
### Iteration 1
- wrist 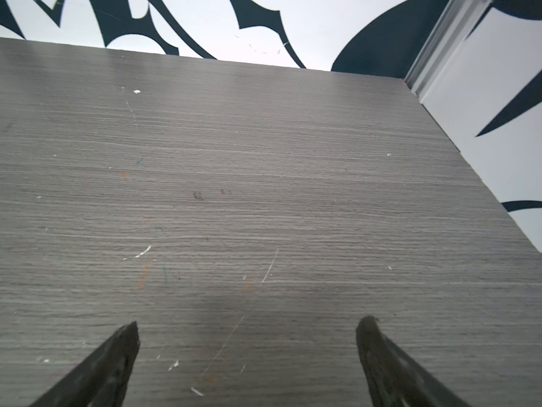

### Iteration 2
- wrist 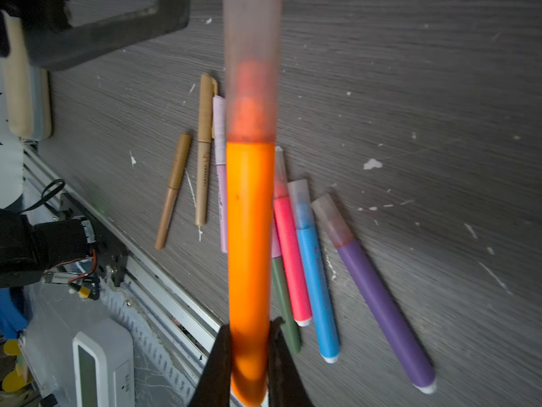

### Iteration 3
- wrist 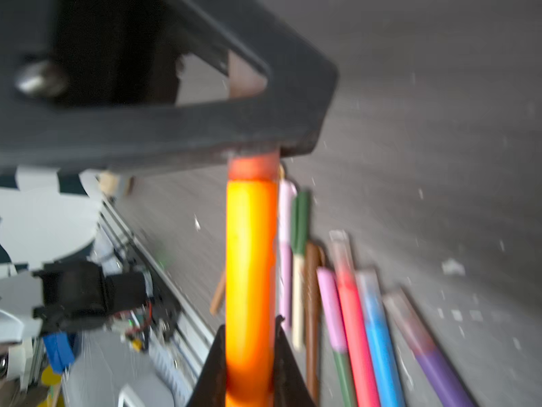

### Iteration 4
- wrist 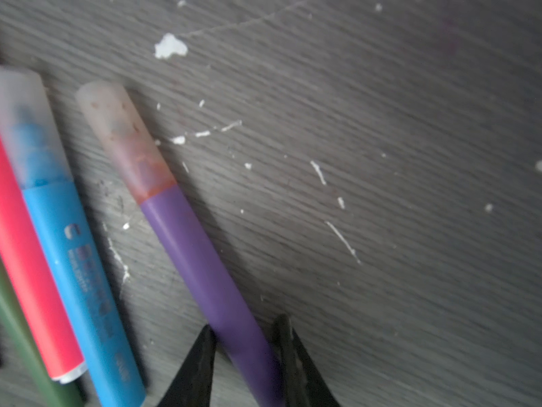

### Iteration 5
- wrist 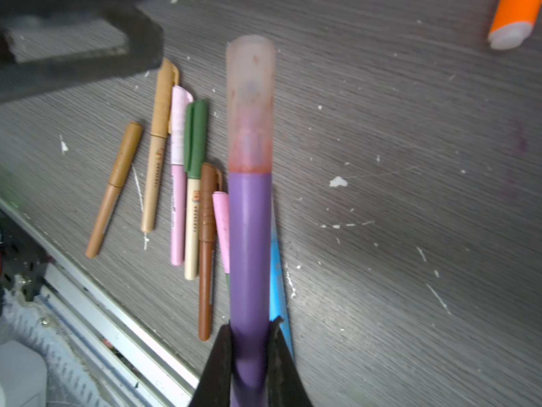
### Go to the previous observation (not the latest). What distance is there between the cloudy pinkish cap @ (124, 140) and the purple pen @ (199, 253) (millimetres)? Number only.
42

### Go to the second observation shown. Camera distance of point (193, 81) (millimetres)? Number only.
227

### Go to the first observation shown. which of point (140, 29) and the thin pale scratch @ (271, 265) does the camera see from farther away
point (140, 29)

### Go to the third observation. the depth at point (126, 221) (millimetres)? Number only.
468

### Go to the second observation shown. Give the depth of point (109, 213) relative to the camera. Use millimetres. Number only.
321

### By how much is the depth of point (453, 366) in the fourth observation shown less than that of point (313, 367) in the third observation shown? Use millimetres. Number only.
100

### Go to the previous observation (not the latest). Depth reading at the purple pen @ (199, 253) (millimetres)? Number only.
76

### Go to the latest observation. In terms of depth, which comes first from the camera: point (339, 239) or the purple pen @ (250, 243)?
purple pen @ (250, 243)

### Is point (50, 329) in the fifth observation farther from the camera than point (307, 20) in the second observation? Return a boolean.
True

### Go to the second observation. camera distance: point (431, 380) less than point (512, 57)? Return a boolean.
False

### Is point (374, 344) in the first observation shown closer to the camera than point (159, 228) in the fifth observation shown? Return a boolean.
True

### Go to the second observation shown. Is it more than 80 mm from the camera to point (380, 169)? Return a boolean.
True

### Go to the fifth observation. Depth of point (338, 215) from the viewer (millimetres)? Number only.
161

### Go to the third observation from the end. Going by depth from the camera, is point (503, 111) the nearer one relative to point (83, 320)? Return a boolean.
True

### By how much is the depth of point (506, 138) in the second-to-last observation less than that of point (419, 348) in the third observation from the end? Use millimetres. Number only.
76

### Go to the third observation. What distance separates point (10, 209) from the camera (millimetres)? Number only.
428

